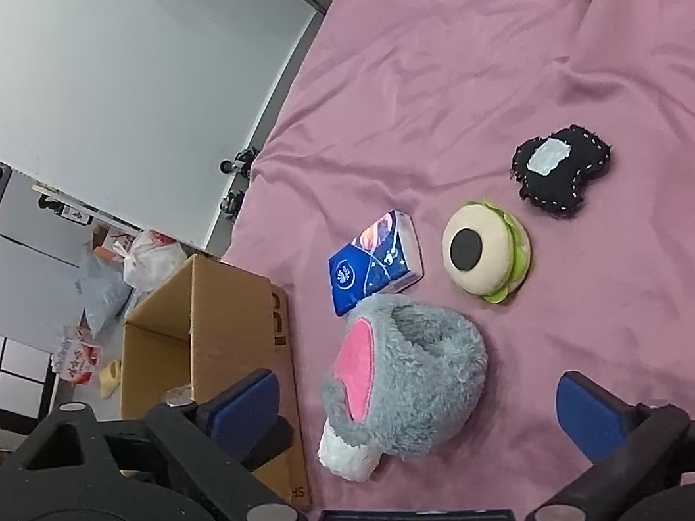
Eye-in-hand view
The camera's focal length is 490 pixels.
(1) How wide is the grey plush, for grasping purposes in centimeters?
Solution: 7.6 centimetres
